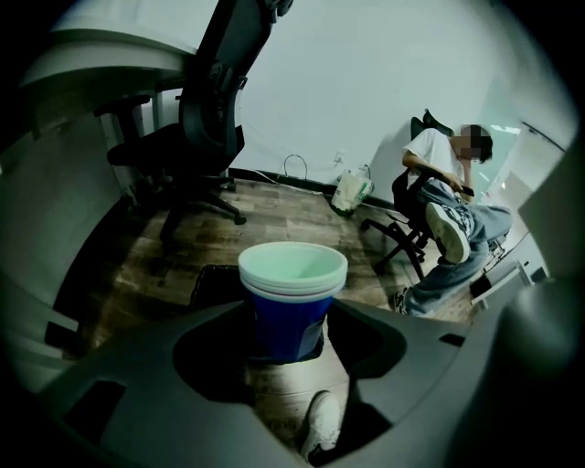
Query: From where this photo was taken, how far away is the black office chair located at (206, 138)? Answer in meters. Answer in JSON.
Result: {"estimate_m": 0.350}
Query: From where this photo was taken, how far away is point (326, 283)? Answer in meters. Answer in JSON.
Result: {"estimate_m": 0.066}
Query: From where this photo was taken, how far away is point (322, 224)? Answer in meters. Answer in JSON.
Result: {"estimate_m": 0.938}
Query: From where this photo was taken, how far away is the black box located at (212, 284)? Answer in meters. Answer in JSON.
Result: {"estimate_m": 0.272}
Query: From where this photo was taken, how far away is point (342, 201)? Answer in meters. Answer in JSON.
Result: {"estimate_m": 1.017}
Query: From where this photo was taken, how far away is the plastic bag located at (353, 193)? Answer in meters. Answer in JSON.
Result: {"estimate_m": 0.939}
